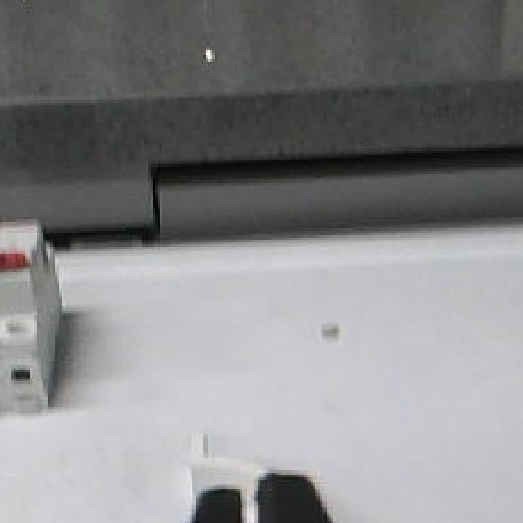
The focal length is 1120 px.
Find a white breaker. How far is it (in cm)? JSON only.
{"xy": [3, 282], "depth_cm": 47.2}
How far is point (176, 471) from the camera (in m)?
0.47
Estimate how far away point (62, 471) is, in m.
0.47
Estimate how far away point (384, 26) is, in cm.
61.1
